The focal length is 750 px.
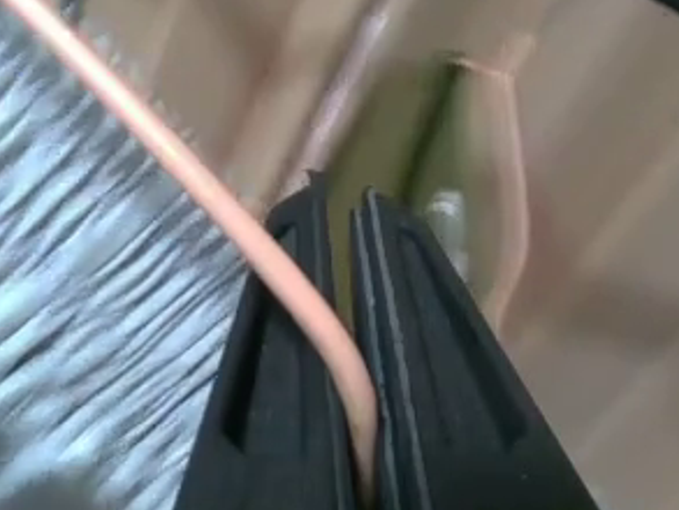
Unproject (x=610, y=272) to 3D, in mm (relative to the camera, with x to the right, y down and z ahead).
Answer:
(222, 15, 631)

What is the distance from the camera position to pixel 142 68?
2.567 feet

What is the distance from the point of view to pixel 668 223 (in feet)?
1.954

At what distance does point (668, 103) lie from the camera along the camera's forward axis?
1.838 ft

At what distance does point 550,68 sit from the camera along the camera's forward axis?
23.17 inches

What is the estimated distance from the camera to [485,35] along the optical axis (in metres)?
0.600

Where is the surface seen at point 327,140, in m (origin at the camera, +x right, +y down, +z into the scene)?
(-0.011, -0.109, 0.719)

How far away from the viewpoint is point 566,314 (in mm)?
665

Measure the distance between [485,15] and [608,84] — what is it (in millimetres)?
108

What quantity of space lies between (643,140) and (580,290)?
140 mm

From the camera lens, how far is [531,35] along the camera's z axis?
58.5 cm

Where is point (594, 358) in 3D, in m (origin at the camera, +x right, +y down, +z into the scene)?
(0.222, 0.090, 0.669)

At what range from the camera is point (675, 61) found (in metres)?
0.547

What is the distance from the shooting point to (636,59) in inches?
21.97

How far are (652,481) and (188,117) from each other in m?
0.564
